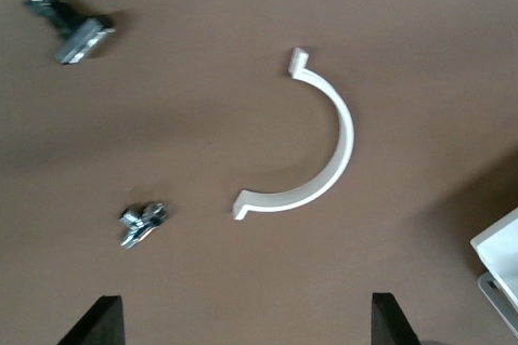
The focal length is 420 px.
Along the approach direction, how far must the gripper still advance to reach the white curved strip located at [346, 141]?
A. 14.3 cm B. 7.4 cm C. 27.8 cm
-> C. 27.8 cm
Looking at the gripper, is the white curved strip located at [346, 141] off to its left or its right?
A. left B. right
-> B. right
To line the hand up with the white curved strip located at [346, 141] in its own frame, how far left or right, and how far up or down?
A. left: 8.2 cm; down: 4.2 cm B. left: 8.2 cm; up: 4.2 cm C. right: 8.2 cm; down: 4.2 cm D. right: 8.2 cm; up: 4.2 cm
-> D. right: 8.2 cm; up: 4.2 cm
